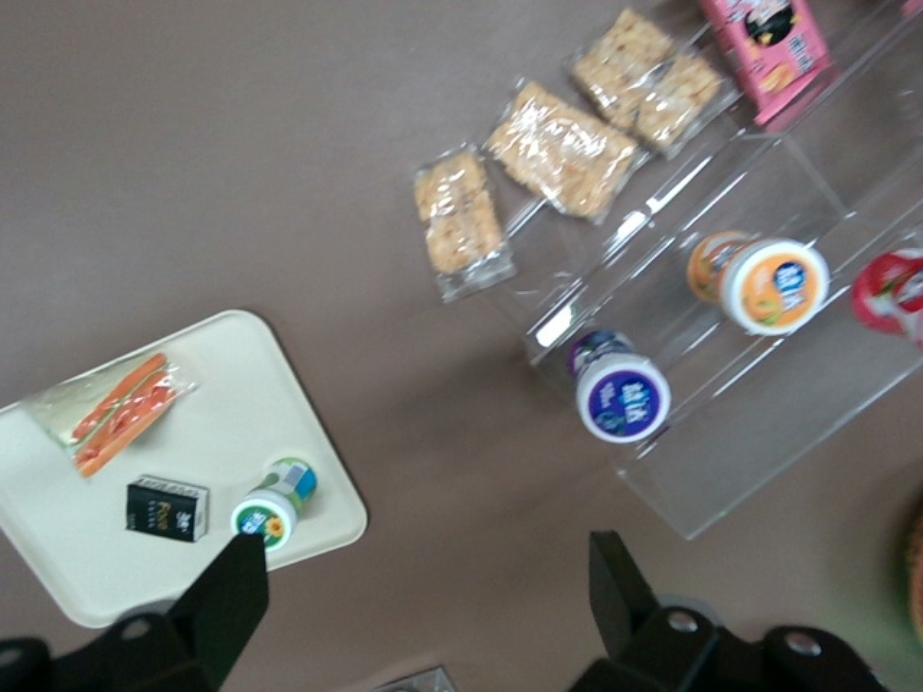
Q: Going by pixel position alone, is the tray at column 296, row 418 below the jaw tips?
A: no
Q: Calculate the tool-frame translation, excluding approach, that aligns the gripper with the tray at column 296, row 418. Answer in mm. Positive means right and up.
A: [-161, -67]
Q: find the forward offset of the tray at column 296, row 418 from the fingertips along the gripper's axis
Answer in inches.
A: 15.1
